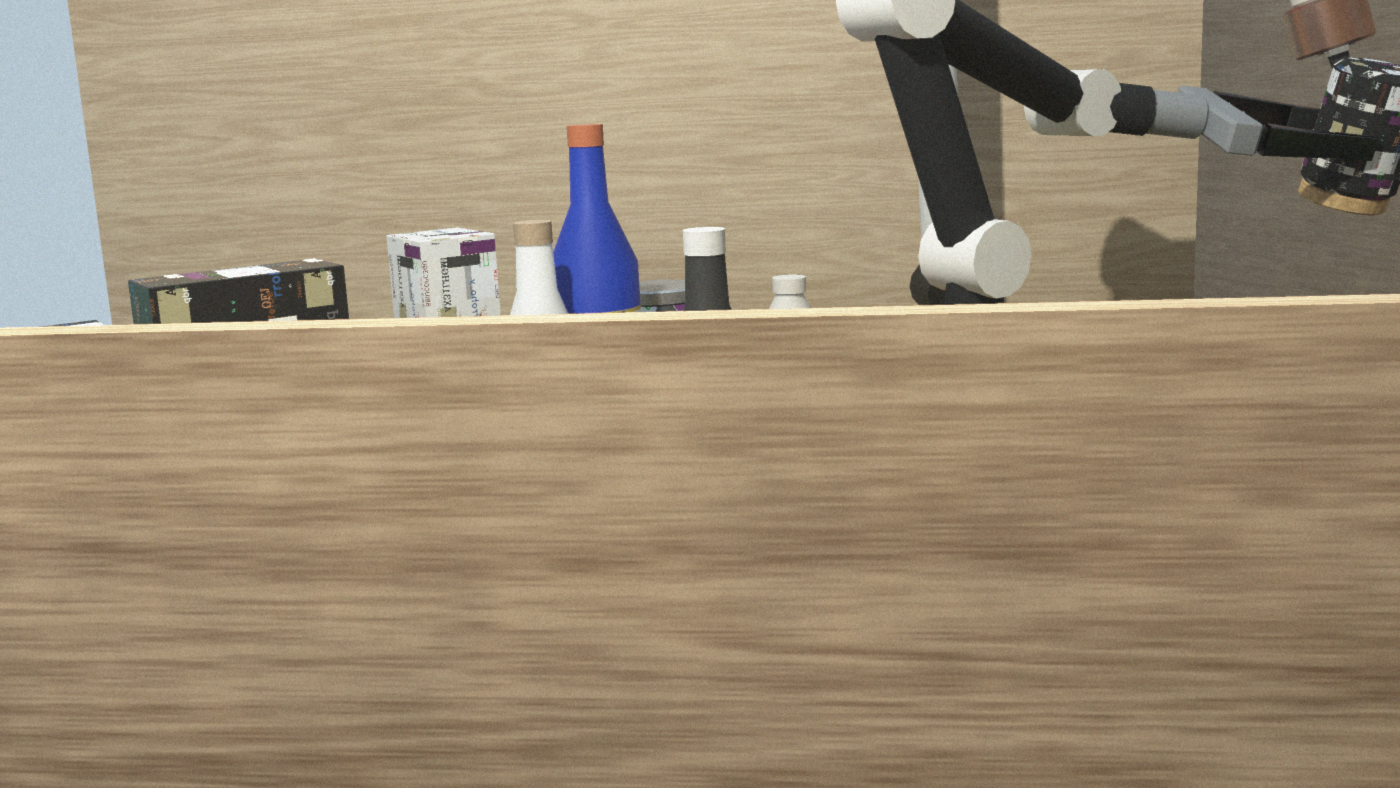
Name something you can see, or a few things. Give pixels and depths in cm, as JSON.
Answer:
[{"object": "jar", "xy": [1360, 112], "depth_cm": 131.5}]

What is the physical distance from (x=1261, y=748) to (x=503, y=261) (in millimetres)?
1230

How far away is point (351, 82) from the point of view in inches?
65.71

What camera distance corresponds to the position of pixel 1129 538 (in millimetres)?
586

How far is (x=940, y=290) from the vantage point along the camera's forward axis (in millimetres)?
1443

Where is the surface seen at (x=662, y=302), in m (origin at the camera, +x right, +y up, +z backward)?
(-0.036, 0.087, -1.363)

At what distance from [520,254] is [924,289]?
49.5cm

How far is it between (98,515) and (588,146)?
0.618 meters

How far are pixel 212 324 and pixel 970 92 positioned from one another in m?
1.129

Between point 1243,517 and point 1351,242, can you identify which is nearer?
point 1243,517

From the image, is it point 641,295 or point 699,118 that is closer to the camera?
point 641,295

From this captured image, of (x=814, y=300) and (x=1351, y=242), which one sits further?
(x=1351, y=242)

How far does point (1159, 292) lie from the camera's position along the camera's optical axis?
1612 millimetres

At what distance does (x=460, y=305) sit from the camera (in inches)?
50.03

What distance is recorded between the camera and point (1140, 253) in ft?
5.267

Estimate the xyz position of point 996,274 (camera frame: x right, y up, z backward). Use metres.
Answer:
(0.230, 0.093, -1.112)

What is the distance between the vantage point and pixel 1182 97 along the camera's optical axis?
1.323 m

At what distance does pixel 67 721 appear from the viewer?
0.666m
